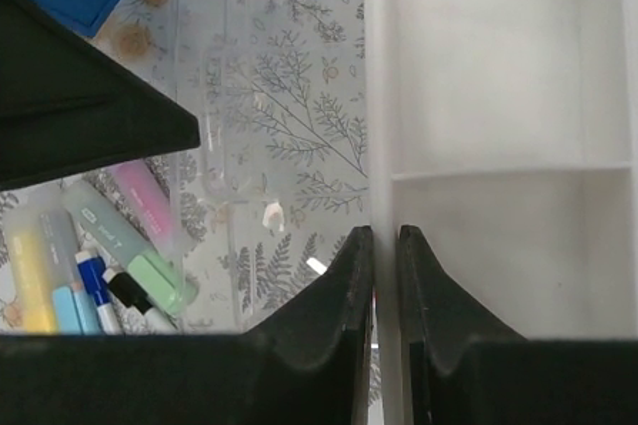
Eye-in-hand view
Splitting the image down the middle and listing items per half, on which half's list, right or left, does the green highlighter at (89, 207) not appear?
Right
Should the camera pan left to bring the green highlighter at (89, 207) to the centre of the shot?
Yes
